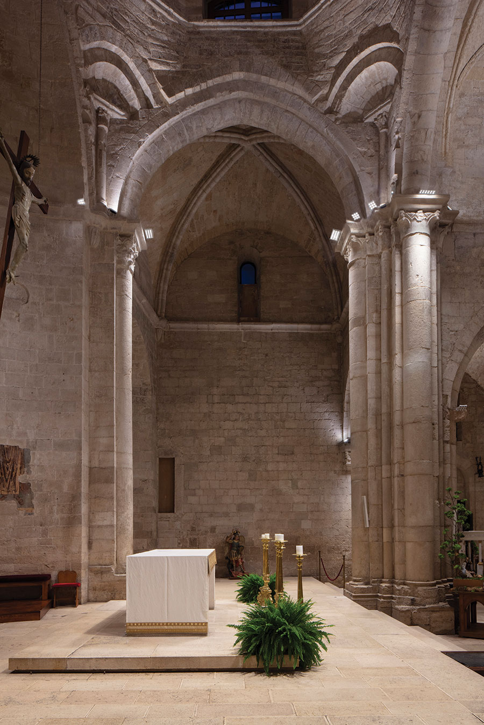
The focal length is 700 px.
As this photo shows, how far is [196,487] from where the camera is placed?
18.0 metres

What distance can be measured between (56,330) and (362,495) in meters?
5.54

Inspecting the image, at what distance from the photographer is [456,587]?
10227 millimetres

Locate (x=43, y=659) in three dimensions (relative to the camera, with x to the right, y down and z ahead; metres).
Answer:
(-1.82, 2.72, 6.45)

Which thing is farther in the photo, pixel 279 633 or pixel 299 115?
pixel 299 115

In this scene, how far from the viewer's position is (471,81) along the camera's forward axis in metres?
11.6

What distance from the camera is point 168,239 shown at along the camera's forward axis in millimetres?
18172

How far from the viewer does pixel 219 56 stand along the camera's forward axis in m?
12.8

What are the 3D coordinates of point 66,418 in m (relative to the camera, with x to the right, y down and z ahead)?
(-2.74, 0.88, 11.03)

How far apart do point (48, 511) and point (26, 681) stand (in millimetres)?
4743

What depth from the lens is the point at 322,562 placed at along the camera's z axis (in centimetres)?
1759

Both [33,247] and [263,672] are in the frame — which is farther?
[33,247]

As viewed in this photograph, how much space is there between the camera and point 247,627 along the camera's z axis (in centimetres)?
643

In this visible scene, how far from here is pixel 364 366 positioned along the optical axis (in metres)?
11.5

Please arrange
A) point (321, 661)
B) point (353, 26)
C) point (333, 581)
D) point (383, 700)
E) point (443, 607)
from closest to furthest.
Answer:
point (383, 700) → point (321, 661) → point (443, 607) → point (353, 26) → point (333, 581)

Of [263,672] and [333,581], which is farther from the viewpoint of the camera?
[333,581]

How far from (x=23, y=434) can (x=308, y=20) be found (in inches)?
340

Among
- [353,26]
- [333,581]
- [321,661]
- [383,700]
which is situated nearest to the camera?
[383,700]

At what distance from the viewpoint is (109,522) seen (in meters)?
11.2

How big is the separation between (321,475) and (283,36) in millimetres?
10418

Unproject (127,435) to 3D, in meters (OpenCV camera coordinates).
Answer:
(-1.89, 1.22, 11.66)

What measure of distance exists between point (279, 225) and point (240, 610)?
1220 centimetres

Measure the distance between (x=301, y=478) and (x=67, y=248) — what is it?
9281 mm
